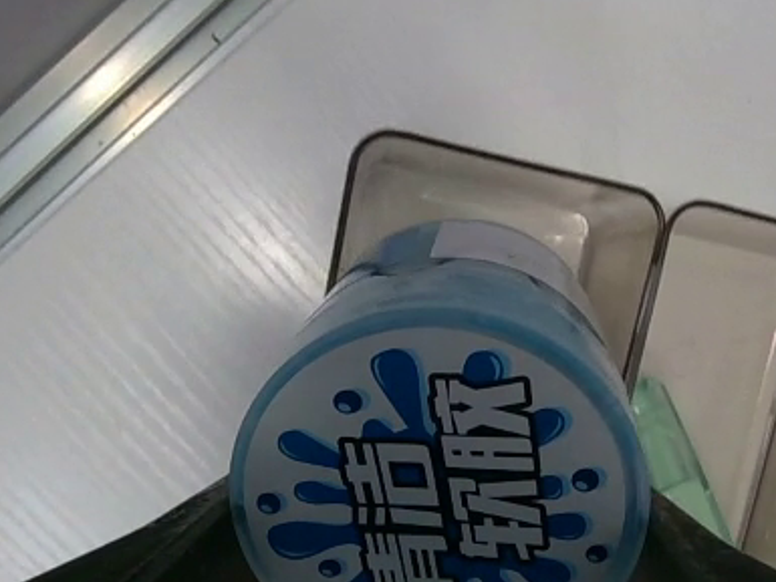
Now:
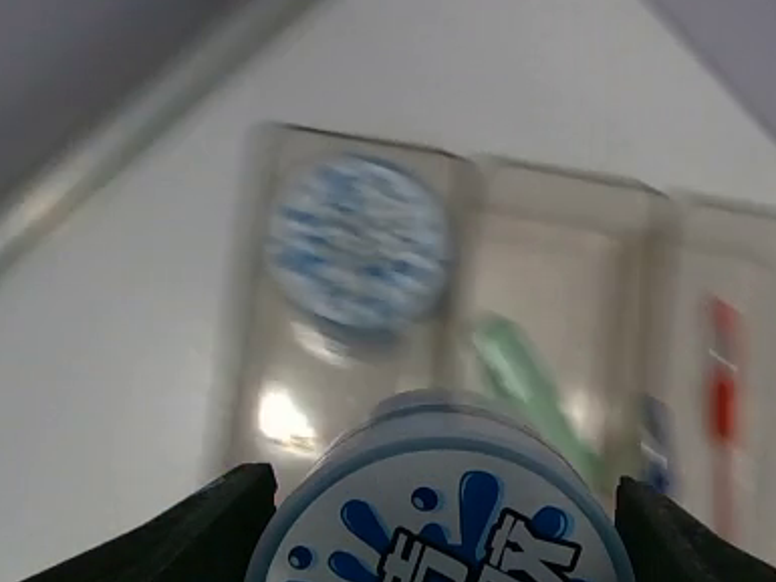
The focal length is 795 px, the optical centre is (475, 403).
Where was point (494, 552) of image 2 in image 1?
moved
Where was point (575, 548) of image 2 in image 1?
moved
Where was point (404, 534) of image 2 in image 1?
moved
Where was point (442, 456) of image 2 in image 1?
moved
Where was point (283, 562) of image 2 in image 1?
moved
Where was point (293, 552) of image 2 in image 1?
moved
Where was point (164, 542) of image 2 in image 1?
on the gripper
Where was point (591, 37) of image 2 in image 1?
out of view
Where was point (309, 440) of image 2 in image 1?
hidden
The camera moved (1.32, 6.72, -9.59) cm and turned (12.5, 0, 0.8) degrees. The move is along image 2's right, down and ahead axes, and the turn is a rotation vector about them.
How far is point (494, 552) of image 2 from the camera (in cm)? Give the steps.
In image 1: it moved, so can't triangulate
Depth by eye ≈ 11.0 cm
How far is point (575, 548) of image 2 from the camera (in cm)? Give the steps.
In image 1: it moved, so can't triangulate
Depth by eye ≈ 11.1 cm
